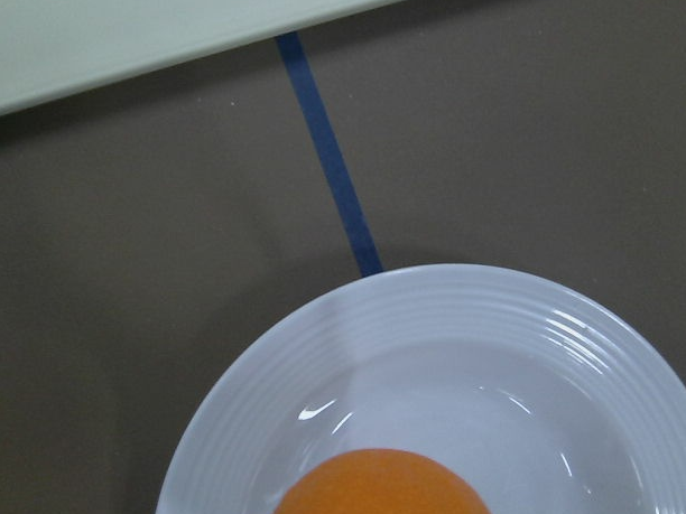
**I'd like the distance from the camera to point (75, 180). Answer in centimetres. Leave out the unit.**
21.1

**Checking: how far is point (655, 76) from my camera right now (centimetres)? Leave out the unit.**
23.3

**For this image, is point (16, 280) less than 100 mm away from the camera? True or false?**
False

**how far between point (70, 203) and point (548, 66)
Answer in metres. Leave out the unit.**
0.211

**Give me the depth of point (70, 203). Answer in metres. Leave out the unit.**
0.210

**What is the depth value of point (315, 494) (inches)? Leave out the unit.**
5.8

